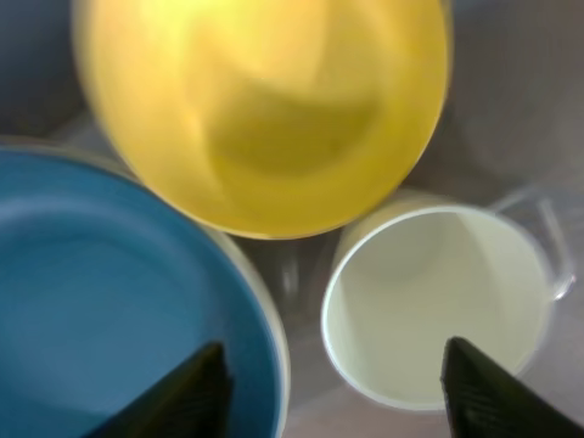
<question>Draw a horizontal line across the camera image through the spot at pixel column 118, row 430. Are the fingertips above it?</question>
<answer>Yes.</answer>
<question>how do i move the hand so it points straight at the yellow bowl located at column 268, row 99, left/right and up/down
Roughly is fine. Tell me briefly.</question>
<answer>Roughly 3 centimeters to the left and 4 centimeters up.</answer>
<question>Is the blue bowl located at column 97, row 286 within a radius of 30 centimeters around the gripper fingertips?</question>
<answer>Yes</answer>
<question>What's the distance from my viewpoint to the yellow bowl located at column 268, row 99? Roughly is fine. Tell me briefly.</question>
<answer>18 centimeters.</answer>
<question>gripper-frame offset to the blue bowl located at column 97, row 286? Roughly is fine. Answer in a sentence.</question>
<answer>In the end effector's own frame, reaching the blue bowl located at column 97, row 286 takes a move of 12 centimeters to the left, 4 centimeters down and 9 centimeters forward.</answer>
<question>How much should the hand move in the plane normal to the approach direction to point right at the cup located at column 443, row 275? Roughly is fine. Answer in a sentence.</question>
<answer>The in-plane displacement from the gripper axis to the cup located at column 443, row 275 amounts to 6 centimeters to the right and 5 centimeters down.</answer>
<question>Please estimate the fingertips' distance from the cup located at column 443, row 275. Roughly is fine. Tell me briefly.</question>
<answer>approx 13 centimeters</answer>
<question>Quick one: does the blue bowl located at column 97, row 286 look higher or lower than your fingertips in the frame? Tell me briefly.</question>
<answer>In the frame, the blue bowl located at column 97, row 286 appears higher than the fingertips.</answer>
